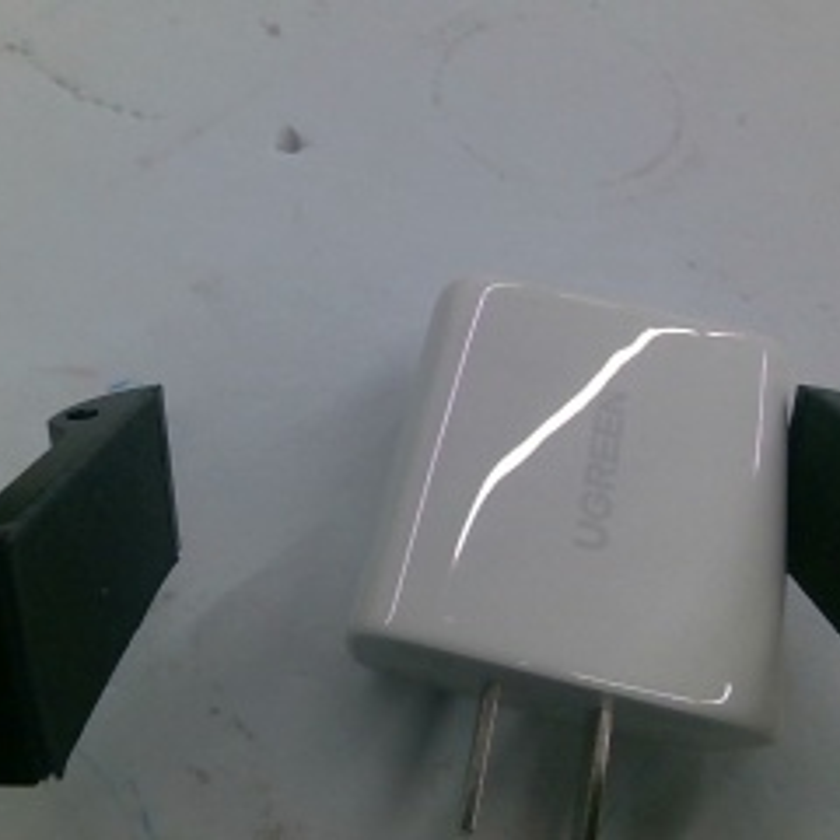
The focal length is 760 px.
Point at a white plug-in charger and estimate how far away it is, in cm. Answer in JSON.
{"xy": [572, 586], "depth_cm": 7.6}
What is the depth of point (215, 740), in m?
0.099
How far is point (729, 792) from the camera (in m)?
0.098
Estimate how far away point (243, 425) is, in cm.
11.9
